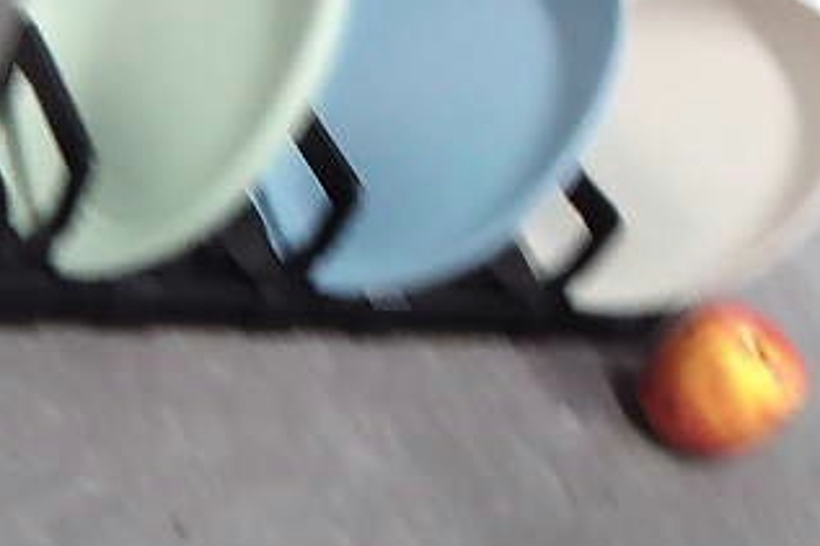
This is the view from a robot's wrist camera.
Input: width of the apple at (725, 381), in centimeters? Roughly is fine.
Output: 7cm
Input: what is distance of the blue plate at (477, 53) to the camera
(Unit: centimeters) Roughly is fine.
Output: 53cm
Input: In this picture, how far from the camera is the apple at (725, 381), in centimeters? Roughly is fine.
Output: 54cm
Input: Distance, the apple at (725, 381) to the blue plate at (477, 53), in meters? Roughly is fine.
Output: 0.19m
